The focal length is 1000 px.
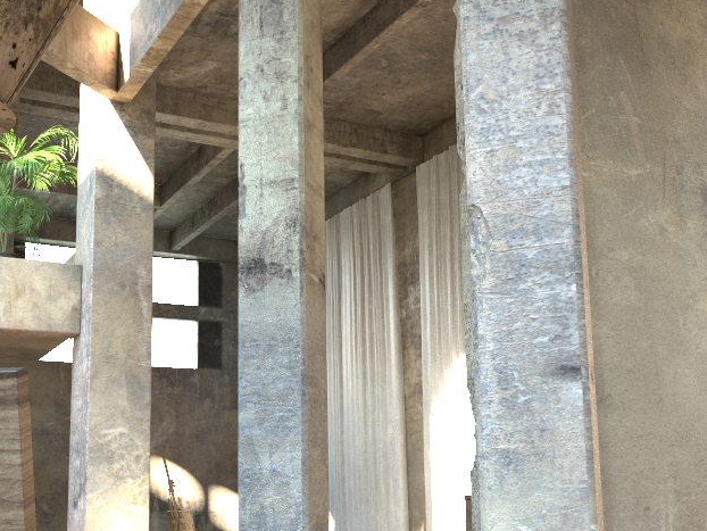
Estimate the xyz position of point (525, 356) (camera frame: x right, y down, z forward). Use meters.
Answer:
(0.49, 0.26, 2.83)

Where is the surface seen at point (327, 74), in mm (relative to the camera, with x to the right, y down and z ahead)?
(-426, -3250, 17428)

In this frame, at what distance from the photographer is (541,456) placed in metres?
2.75

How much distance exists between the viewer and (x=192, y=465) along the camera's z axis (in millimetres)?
27203

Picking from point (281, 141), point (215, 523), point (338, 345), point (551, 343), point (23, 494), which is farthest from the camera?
point (215, 523)

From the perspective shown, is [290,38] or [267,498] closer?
[267,498]

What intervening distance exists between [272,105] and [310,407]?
4.69 ft

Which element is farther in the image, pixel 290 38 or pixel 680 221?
pixel 290 38

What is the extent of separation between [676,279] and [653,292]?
160 mm

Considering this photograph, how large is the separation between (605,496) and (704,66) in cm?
203

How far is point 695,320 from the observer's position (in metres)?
4.11

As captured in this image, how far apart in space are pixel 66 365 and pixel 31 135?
735 centimetres

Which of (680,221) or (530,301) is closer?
(530,301)

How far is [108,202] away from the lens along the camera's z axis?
1023 centimetres

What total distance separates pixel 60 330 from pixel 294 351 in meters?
6.26

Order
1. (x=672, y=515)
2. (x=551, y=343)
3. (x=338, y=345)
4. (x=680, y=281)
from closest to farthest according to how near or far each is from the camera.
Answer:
(x=551, y=343), (x=672, y=515), (x=680, y=281), (x=338, y=345)

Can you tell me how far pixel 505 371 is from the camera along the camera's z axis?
2.83 m

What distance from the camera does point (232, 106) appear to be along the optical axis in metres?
19.5

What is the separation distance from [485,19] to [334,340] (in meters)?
21.0

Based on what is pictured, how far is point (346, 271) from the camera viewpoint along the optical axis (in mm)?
23733

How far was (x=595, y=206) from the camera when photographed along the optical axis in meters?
3.98

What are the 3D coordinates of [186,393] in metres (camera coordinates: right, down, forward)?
(-4.59, 3.56, 27.62)

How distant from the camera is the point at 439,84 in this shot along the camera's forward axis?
1898 cm
